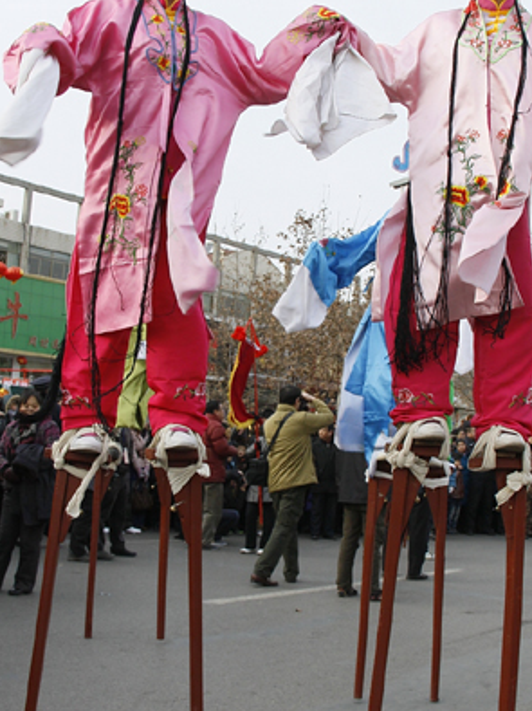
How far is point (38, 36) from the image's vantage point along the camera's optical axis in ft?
9.80

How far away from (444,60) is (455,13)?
22 centimetres

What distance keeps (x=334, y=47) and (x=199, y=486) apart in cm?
152

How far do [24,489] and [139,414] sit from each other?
4.07 m

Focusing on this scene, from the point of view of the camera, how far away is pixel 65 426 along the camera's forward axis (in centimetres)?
320

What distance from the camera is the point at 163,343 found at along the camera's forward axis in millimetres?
3216

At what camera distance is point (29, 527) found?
7.62m

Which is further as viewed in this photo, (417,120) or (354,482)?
(354,482)

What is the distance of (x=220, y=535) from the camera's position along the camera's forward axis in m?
12.4

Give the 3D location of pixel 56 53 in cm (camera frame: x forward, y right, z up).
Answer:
(302, -66, 96)

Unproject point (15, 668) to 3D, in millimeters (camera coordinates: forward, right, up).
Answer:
(5303, -1425, -1781)

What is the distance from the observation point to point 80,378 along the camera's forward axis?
322 cm

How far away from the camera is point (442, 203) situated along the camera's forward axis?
3143 millimetres

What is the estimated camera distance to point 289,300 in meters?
4.27

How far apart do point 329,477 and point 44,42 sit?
34.1ft

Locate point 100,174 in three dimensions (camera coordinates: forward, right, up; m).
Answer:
(3.25, -0.57, 0.62)

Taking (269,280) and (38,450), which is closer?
(38,450)

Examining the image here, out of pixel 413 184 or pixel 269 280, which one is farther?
pixel 269 280

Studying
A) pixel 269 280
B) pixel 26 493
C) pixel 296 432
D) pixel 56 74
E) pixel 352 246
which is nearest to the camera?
pixel 56 74

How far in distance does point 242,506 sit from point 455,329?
10.4 meters

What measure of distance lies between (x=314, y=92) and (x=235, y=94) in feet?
1.30

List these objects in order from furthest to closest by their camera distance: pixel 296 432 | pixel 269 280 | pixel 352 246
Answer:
pixel 269 280 → pixel 296 432 → pixel 352 246

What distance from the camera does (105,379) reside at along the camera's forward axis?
3233 millimetres
